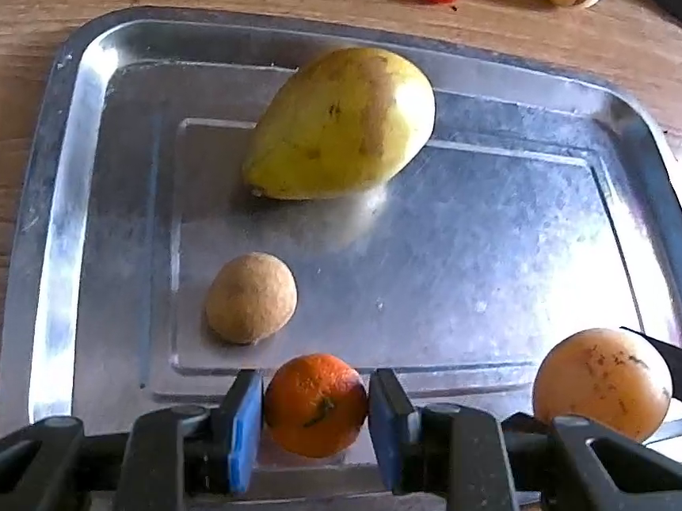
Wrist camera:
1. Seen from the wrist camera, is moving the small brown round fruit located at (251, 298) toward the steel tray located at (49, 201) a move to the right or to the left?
left
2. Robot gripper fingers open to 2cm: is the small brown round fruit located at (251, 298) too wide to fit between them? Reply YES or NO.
YES
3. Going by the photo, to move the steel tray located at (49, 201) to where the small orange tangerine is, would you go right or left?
right
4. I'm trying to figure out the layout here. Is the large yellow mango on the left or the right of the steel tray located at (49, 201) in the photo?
right
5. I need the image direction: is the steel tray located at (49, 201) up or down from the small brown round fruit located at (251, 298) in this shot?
up
